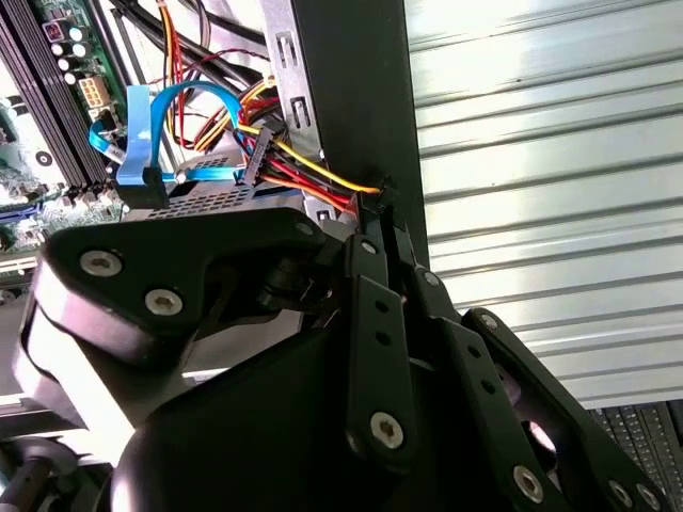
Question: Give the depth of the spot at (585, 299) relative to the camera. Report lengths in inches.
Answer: 16.1 in

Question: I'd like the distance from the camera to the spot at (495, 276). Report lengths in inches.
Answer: 15.7 in

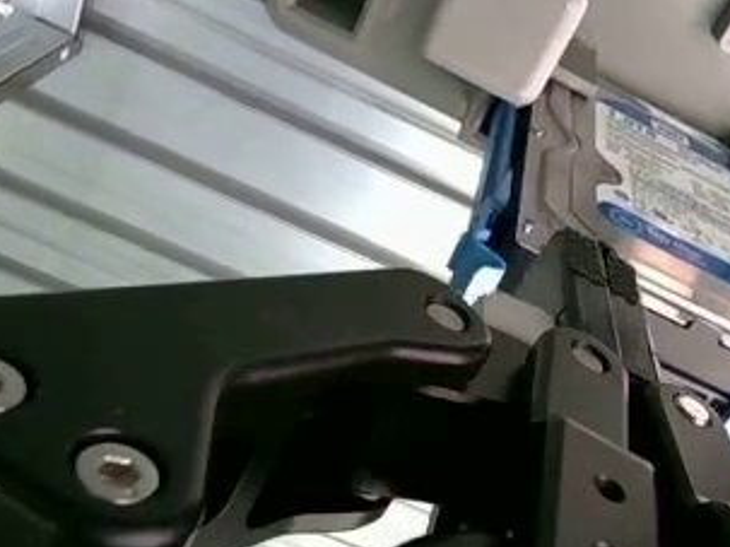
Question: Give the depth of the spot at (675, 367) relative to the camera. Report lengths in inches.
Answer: 8.7 in

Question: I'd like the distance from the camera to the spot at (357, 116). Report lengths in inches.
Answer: 14.8 in

